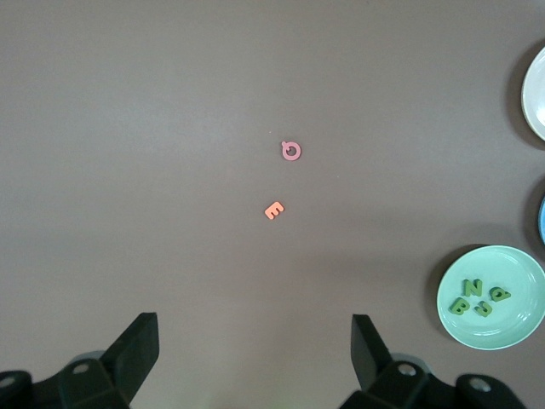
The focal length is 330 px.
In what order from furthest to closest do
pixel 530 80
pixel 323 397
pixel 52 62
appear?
pixel 323 397 > pixel 52 62 > pixel 530 80

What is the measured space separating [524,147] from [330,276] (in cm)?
41.5

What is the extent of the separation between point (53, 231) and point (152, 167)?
235 millimetres

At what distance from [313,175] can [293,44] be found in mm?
230

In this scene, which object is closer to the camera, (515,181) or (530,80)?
(530,80)

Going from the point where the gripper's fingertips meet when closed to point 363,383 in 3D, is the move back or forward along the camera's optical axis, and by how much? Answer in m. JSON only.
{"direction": "back", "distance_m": 0.037}

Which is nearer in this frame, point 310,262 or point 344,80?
point 344,80

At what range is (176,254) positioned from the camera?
2.065 ft

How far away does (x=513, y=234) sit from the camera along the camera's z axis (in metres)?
0.604

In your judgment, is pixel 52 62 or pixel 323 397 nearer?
pixel 52 62

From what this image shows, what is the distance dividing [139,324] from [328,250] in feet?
1.666

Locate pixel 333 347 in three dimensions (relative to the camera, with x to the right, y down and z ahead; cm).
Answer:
(11.4, 27.2, 64.3)

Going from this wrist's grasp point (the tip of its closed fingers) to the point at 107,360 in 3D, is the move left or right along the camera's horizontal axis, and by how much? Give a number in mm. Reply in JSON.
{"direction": "left", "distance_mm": 49}

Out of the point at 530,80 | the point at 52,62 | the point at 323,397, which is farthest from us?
the point at 323,397

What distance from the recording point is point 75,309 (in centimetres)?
65.1

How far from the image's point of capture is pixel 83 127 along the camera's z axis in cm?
60.3

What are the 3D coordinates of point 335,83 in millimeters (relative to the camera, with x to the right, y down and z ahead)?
(105, -220, 579)

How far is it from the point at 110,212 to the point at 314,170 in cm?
39.2

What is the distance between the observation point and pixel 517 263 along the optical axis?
0.602 meters

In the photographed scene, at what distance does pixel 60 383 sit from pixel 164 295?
57.6 cm

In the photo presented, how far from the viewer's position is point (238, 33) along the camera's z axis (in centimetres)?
57.4

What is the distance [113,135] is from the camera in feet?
1.980

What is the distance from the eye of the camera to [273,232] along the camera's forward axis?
24.31 inches

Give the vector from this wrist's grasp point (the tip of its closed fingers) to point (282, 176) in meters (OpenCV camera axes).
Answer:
(0.023, -0.119, 0.439)

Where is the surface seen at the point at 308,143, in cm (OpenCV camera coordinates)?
(6.0, -11.6, 59.4)

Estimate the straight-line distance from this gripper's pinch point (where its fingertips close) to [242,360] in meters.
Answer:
0.547

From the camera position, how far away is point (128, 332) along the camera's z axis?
0.424 feet
